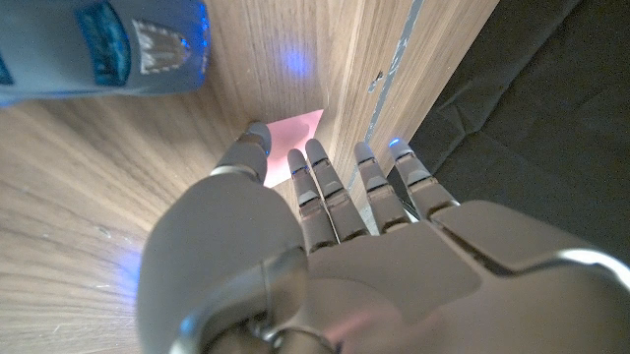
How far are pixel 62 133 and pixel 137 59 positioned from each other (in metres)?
0.04

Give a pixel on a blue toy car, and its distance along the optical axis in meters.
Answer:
(98, 44), 0.058 meters

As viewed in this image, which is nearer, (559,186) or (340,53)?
(340,53)

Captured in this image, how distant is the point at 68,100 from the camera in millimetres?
75

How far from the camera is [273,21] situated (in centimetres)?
10.7

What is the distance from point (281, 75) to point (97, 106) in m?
0.09

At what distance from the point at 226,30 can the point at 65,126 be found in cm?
6.9

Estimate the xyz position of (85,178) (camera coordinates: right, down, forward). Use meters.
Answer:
(-0.098, -0.002, 0.095)

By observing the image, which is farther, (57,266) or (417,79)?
(417,79)

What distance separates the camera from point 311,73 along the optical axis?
0.490 feet

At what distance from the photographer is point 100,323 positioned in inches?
6.79

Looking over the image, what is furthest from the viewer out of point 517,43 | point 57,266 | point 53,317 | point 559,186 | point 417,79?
point 559,186

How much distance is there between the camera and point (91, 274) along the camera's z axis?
133 millimetres

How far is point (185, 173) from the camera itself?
132mm

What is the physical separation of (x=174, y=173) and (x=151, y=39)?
0.247ft

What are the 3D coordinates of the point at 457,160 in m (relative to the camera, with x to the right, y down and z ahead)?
(0.366, -0.050, 0.545)

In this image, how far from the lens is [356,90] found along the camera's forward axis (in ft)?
0.68

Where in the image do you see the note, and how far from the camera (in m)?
(302, 130), 0.189 m

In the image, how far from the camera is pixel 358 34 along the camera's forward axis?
0.517ft
